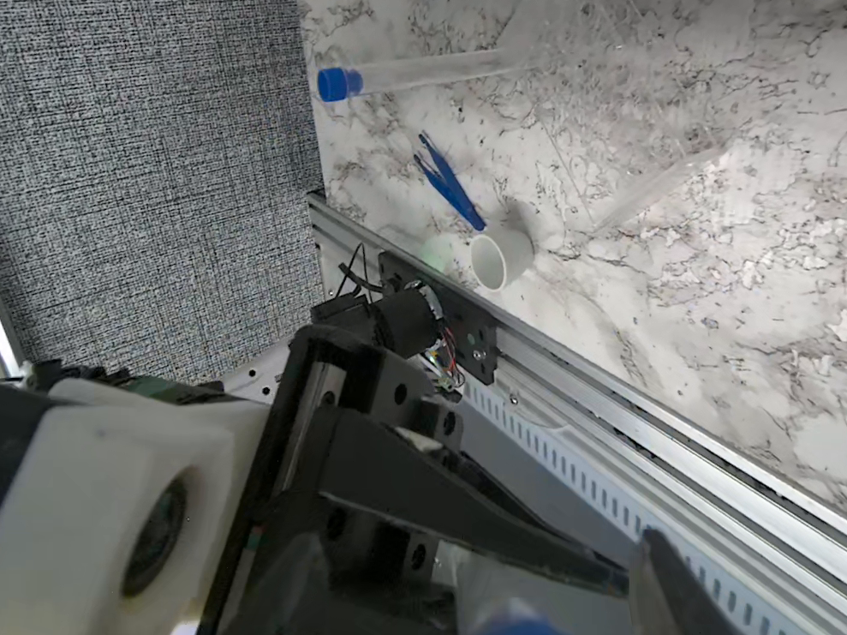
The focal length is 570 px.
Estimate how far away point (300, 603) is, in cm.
8.4
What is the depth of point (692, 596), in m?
0.08
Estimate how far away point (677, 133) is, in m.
0.32
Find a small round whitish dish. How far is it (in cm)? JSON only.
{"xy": [500, 252], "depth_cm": 42.2}
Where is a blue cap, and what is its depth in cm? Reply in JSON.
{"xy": [340, 84], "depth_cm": 28.5}
